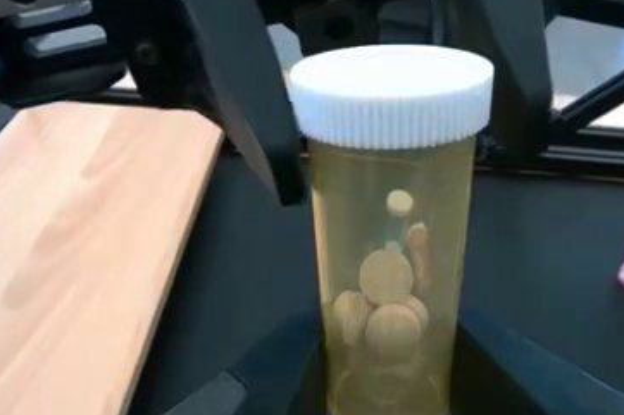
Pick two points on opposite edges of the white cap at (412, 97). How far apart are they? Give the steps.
Physical size ≈ 2.6 cm
Edge pixels: (290, 97), (490, 97)
Apparent size = 490 - 290 = 200 px
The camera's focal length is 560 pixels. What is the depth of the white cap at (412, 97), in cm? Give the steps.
Distance from the camera = focal length × physical size / apparent size = 560 × 2.6 / 200 = 7.3 cm
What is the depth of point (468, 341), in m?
0.089
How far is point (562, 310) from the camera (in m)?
0.447
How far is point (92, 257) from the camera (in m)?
0.396
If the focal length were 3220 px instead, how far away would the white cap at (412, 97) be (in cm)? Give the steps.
Distance from the camera = focal length × physical size / apparent size = 3220 × 2.6 / 200 = 41.9 cm
